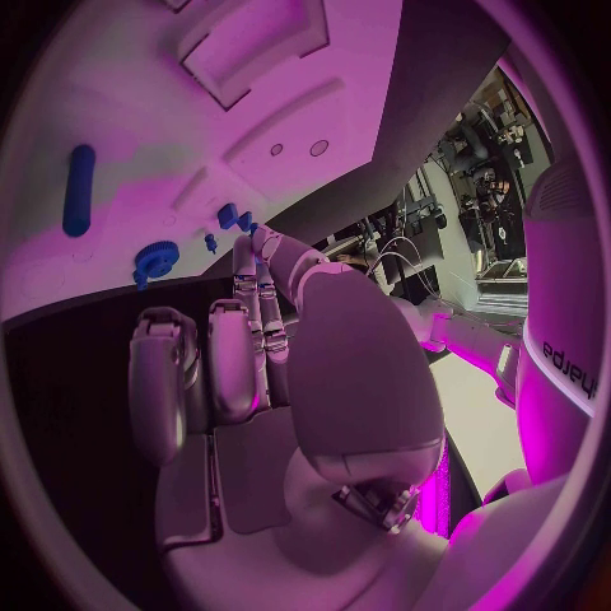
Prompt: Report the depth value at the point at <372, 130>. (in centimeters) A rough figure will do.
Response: ~15 cm

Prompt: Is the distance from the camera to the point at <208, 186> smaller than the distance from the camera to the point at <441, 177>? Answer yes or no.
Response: yes

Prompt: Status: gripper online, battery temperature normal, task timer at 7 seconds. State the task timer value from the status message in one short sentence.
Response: The task timer is at 7 seconds.

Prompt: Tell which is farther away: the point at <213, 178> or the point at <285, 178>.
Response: the point at <285, 178>

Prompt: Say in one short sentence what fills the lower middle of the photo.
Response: It is a robotic hand with jointed fingers and a thumb.

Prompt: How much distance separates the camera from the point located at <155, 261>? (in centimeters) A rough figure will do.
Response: ~17 cm

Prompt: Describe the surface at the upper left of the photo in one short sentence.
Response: It is a pale, smooth surface with recessed shapes, lit with a purple tint.

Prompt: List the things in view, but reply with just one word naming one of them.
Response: Hand

